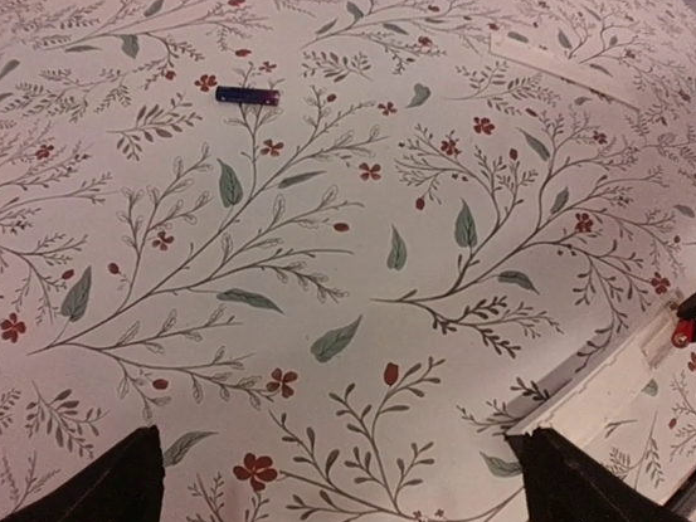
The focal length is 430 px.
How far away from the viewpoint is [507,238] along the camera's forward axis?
0.24m

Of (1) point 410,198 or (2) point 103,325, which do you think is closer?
(2) point 103,325

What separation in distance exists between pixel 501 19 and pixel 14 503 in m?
0.51

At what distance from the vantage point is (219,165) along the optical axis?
0.25 meters

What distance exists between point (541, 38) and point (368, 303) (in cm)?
30.1

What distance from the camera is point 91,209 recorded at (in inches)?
9.04

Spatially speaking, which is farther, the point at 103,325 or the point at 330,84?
the point at 330,84

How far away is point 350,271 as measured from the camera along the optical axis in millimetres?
229

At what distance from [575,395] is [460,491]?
7.5 cm

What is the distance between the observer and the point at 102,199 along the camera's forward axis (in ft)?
0.76

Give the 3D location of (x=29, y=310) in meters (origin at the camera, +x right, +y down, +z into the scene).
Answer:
(-0.185, 0.031, 0.202)

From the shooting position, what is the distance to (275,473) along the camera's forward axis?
18.6 cm

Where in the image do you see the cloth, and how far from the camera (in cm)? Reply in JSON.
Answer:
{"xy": [310, 222], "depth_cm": 23.9}

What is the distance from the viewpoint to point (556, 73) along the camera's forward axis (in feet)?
1.02

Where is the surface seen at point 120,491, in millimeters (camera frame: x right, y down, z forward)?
(-47, 49, 73)

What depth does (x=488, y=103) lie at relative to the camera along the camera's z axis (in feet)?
0.94

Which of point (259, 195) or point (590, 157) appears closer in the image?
point (259, 195)

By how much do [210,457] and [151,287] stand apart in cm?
9.5
